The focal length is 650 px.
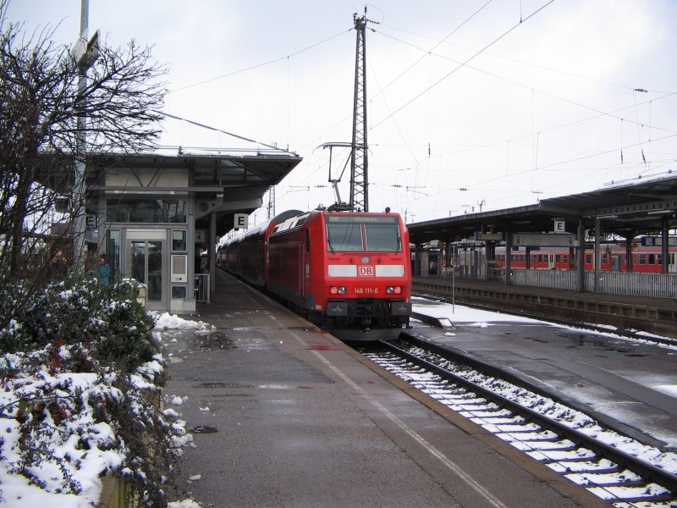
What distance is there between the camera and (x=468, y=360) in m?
12.2

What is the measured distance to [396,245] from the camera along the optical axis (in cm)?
1499

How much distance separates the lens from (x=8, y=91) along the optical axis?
4066 millimetres

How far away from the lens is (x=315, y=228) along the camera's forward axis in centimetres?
1499

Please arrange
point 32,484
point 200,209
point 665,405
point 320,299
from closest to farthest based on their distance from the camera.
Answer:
point 32,484 < point 665,405 < point 320,299 < point 200,209

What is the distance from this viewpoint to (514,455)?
6.00 meters

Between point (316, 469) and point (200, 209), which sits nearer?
point (316, 469)

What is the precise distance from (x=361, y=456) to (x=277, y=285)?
1528 cm

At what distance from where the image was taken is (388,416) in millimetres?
7242

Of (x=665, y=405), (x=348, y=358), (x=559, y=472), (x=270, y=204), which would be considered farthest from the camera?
(x=270, y=204)

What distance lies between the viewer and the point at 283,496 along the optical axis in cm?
483

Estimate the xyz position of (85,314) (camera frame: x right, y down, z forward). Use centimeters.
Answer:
(-254, 61, 653)

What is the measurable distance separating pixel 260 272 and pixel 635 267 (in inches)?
1121

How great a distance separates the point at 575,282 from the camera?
2872 cm

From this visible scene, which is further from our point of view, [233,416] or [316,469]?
[233,416]

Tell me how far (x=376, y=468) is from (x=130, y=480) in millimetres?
2388

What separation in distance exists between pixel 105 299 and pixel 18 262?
303 cm

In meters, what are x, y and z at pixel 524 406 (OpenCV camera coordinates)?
(2.40, 1.98, 8.44)

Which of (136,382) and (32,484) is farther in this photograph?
(136,382)

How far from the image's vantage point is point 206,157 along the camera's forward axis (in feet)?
52.2

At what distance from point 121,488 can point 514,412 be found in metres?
6.18

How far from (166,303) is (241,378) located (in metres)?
8.52

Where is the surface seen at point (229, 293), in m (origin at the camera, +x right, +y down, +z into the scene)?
(-4.22, 1.53, 25.31)
